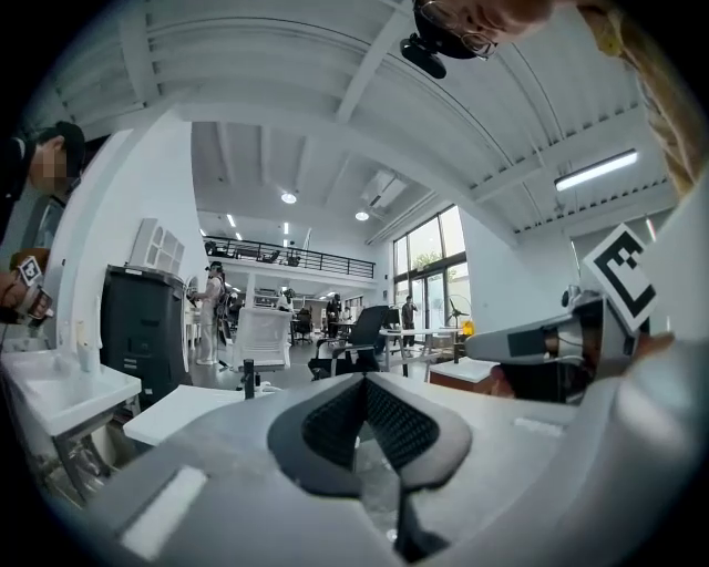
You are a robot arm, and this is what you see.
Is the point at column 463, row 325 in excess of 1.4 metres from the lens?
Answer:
Yes.
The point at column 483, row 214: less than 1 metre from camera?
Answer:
No.
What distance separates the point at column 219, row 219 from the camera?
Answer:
That's 5.37 metres.
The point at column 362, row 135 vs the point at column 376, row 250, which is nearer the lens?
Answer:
Should be the point at column 362, row 135.
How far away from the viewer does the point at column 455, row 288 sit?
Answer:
About 4.00 metres.
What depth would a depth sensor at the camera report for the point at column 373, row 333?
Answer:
It's roughly 1.27 metres from the lens.
